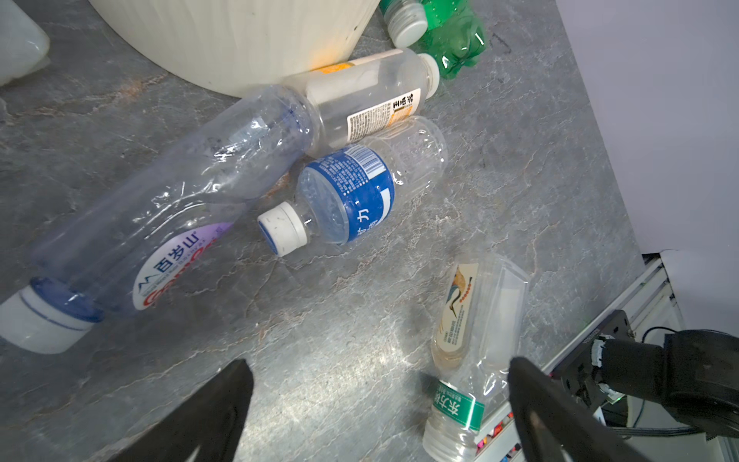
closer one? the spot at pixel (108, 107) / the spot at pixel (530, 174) spot at pixel (108, 107)
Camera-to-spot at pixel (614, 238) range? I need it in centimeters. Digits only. 45.0
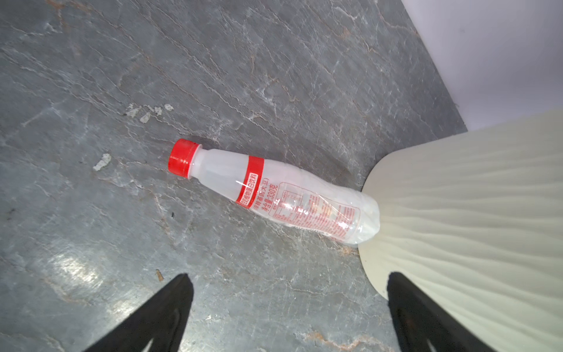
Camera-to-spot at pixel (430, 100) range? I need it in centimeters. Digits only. 36.0
